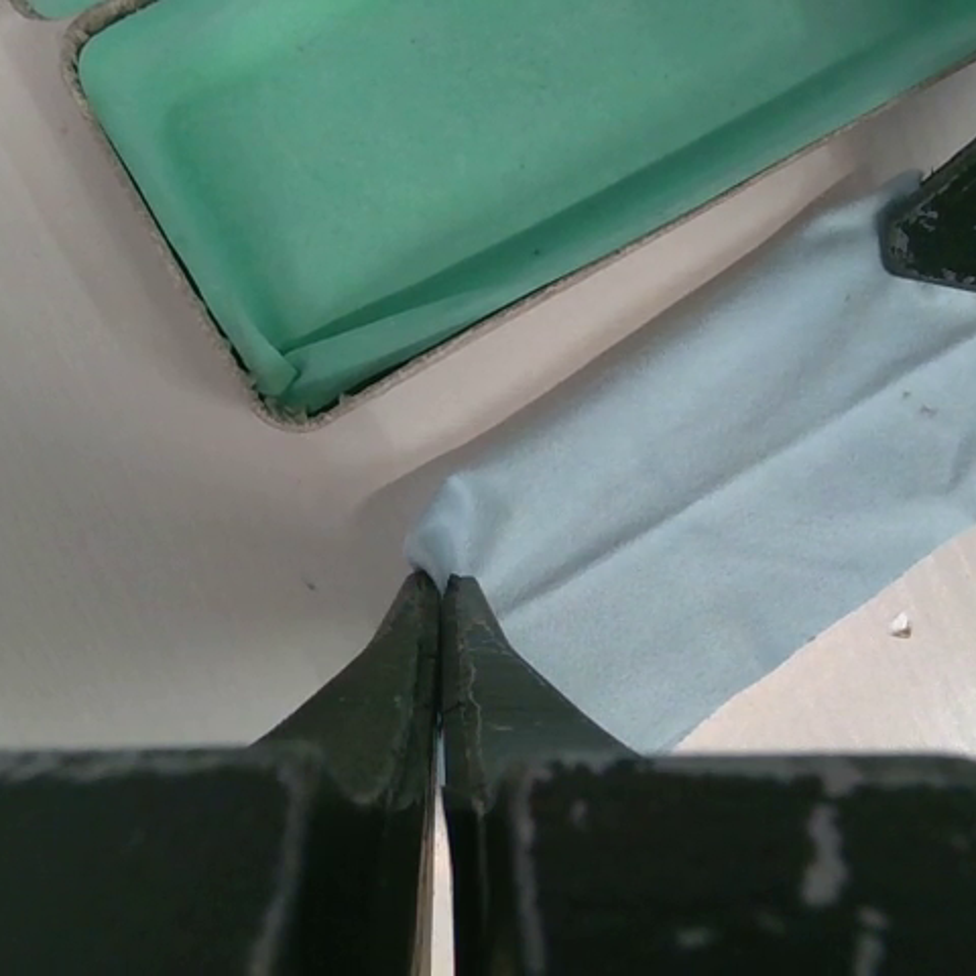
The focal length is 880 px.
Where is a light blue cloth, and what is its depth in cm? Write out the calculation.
Location: (696, 507)
Edges: (635, 336), (840, 614)
Span in pixels = √((840 - 635)² + (614 - 336)²) = 345 px
Actual span ≈ 6.8 cm
Distance = focal length · actual span / span in pixels = 880 · 6.8 / 345 = 17.3 cm
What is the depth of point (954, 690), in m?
0.18
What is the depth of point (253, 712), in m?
0.15
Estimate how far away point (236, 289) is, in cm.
14.0
